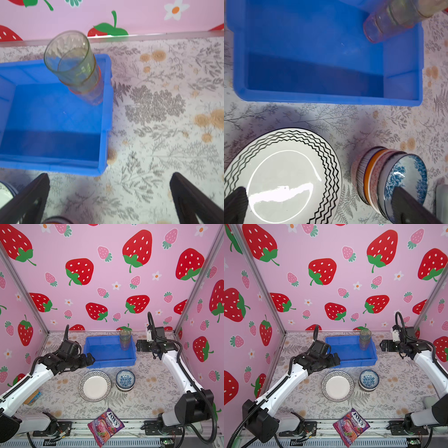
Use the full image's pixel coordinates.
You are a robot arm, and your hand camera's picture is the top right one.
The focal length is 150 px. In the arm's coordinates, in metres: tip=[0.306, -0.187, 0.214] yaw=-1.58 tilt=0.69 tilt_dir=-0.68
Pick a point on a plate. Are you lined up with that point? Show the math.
Plate: at (279, 177)
Where the gripper would land if lowered straight down: (270, 147)
Error right in the picture ≈ 0.017 m
Error up in the picture ≈ -0.054 m
Picture right, in the arm's axes = (cos(yaw), sin(yaw)) = (cos(-1.58), sin(-1.58)) = (-0.009, -1.000)
Picture up, in the arm's axes = (-sin(yaw), cos(yaw)) = (1.000, -0.009)
Move = error right * picture right + error up * picture up = 0.017 * (-0.009, -1.000) + (-0.054) * (1.000, -0.009) = (-0.054, -0.017) m
Goal = tip + move = (0.306, -0.187) + (-0.054, -0.017) = (0.252, -0.204) m
Length of the move = sqrt((-0.054)^2 + (-0.017)^2) = 0.057 m
Lined up (within 0.02 m)? 0.057 >= 0.02, so no
